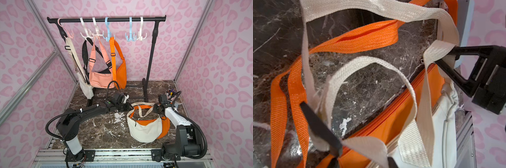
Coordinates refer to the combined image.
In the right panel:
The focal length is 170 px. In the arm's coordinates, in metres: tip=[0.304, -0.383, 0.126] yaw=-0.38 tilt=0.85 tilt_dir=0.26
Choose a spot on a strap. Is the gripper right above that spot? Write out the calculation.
Strap: at (432, 51)
Spot straight below the gripper: (298, 126)
Gap right in the picture: about 0.170 m
Gap up in the picture: about 0.078 m
Picture right, in the arm's axes = (cos(yaw), sin(yaw)) = (cos(-0.38), sin(-0.38)) = (0.929, -0.371)
Picture up, in the arm's axes = (-sin(yaw), cos(yaw)) = (0.371, 0.929)
Move = gap right * picture right + gap up * picture up = 0.170 * (0.929, -0.371) + 0.078 * (0.371, 0.929) = (0.187, 0.009) m
New position = tip + move = (0.304, -0.383) + (0.187, 0.009) = (0.491, -0.374) m
Distance to move = sqrt(0.187^2 + 0.009^2) = 0.187 m
Lined up (within 0.02 m)? 0.187 >= 0.02, so no
